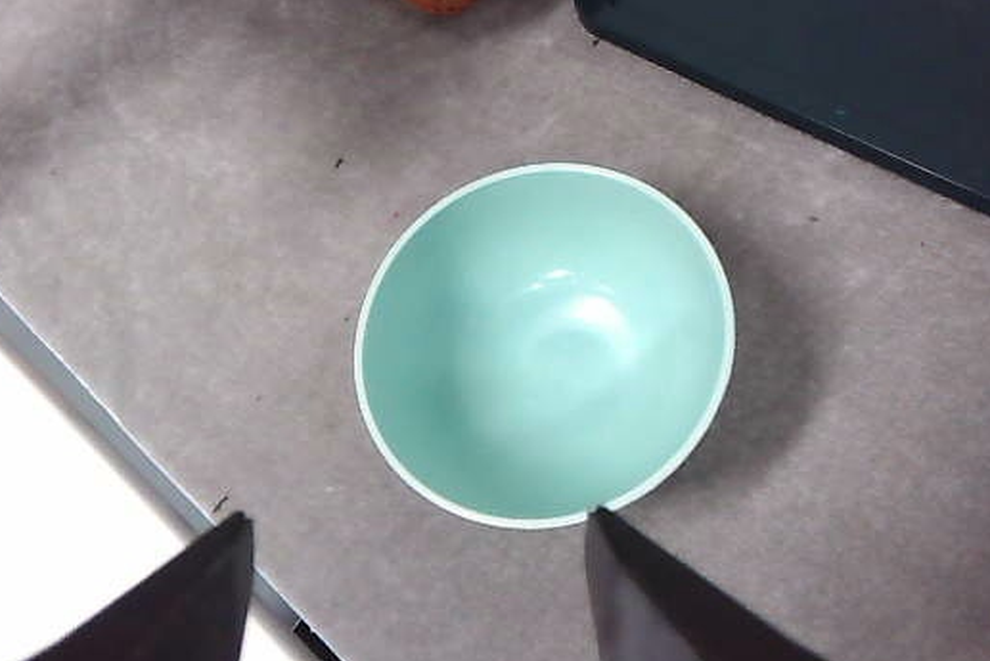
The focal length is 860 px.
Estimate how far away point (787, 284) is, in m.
0.300
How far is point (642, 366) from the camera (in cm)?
29.5
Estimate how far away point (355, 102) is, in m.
0.395
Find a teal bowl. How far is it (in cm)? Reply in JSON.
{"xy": [544, 343], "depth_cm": 31.4}
